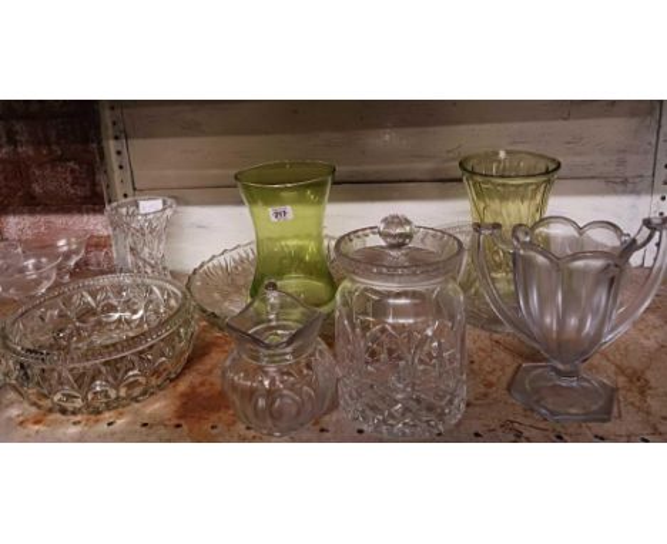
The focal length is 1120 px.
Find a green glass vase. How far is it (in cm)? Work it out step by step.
Location: (506, 207)
Opposite edges: (479, 325), (516, 151)
Size in the image = sqrt((516 - 479)^2 + (325 - 151)^2) = 178 px
Physical size ≈ 20.2 cm
Depth = focal length * physical size / size in the image = 1120 * 20.2 / 178 = 127.1 cm
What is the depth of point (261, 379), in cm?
114.8
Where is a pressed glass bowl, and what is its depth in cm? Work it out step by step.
Location: (234, 281)
Opposite edges: (190, 294), (332, 248)
Size in the image = sqrt((332 - 190)^2 + (294 - 248)^2) = 149 px
Physical size ≈ 18.0 cm
Depth = focal length * physical size / size in the image = 1120 * 18.0 / 149 = 135.3 cm
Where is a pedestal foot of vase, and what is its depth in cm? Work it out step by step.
Location: (563, 395)
Opposite edges: (512, 382), (613, 408)
Size in the image = sqrt((613 - 512)^2 + (408 - 382)^2) = 104 px
Physical size ≈ 10.9 cm
Depth = focal length * physical size / size in the image = 1120 * 10.9 / 104 = 117.4 cm
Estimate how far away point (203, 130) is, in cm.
137.6
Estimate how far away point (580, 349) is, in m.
1.163
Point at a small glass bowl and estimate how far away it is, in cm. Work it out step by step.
Location: (61, 249)
Opposite edges: (22, 242), (83, 254)
Size in the image = sqrt((83 - 22)^2 + (254 - 242)^2) = 62 px
Physical size ≈ 8.0 cm
Depth = focal length * physical size / size in the image = 1120 * 8.0 / 62 = 144.5 cm
